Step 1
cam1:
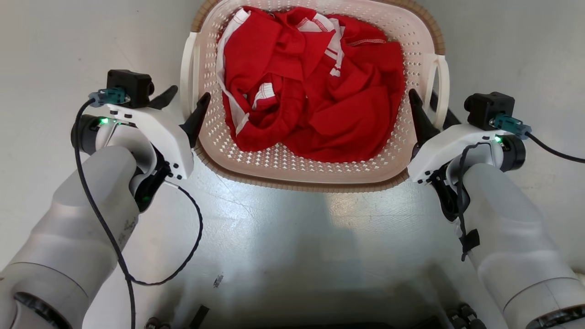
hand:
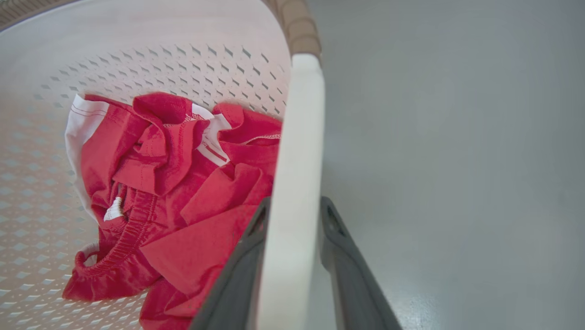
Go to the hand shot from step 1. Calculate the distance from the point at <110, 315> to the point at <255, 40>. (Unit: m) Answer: 0.252 metres.
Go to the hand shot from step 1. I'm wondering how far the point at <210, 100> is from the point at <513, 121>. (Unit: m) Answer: 0.257 metres.
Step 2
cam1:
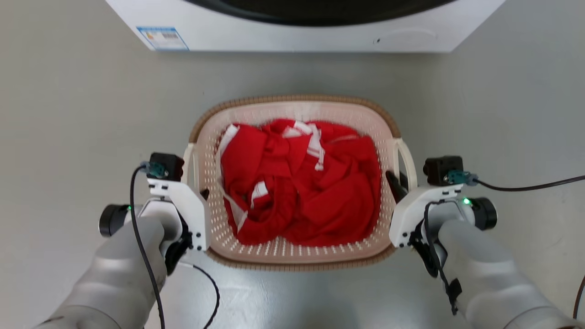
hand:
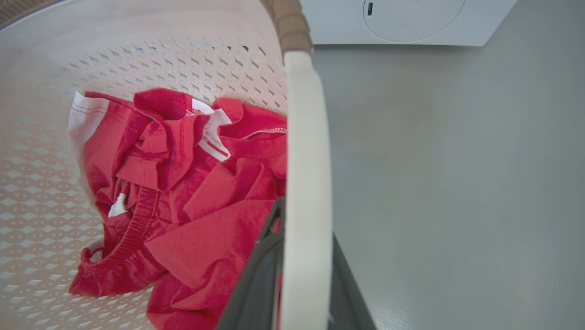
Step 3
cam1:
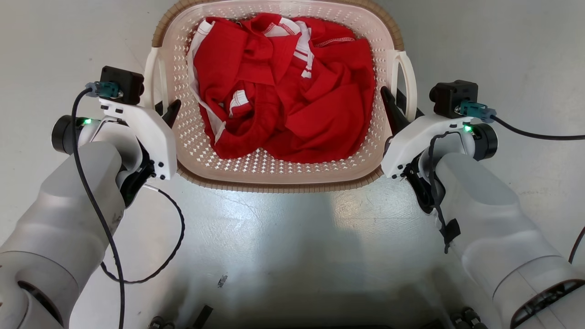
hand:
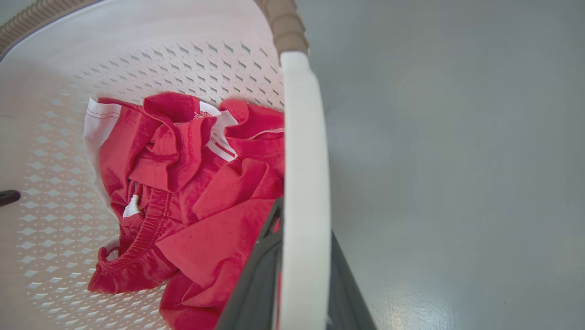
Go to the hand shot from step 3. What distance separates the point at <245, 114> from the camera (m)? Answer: 0.193 metres.
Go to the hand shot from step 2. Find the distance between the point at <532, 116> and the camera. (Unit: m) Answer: 0.161 metres.
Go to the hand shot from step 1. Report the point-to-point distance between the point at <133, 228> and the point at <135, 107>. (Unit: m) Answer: 0.111 metres.
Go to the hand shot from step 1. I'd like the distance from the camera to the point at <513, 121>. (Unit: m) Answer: 0.173 metres.
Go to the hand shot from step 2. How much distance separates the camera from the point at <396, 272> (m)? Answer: 0.183 metres.
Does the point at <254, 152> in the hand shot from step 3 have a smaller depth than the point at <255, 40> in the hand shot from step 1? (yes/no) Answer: No.
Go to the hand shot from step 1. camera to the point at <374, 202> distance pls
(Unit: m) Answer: 0.198 metres.
